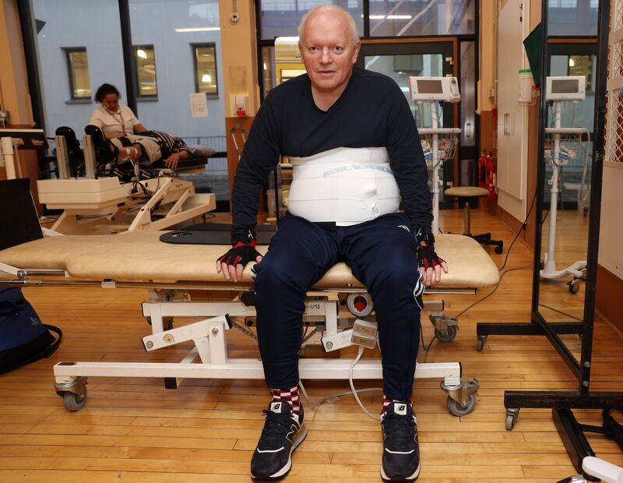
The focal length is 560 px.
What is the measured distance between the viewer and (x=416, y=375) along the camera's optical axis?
1.63 meters

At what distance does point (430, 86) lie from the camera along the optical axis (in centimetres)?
327

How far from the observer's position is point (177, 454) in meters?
1.51

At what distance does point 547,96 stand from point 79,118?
6.07m

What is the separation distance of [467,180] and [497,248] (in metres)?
2.41

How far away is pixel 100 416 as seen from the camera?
1747mm

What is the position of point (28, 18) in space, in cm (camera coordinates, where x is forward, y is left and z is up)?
(631, 322, 254)

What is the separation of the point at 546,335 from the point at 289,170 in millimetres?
3292

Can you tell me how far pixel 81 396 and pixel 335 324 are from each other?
2.82 feet

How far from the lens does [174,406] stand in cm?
180

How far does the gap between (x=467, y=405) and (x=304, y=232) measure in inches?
28.2

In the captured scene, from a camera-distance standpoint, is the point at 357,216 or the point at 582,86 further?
the point at 582,86

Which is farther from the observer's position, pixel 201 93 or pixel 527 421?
pixel 201 93

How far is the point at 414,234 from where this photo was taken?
1.63 metres

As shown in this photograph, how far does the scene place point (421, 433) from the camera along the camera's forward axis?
1580mm

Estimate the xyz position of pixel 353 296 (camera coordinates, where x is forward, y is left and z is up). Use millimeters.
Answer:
(1644, -126, -163)

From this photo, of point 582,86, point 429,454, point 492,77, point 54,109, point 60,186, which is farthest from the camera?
point 54,109

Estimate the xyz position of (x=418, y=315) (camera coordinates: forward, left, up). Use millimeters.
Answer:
(1464, -282, -194)

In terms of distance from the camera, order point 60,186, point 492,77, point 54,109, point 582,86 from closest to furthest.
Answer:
1. point 582,86
2. point 60,186
3. point 492,77
4. point 54,109

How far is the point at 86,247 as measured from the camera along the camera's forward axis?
1.84 meters

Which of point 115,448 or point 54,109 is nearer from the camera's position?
point 115,448

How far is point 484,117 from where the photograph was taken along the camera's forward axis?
563 centimetres

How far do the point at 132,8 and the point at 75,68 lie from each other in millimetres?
1026
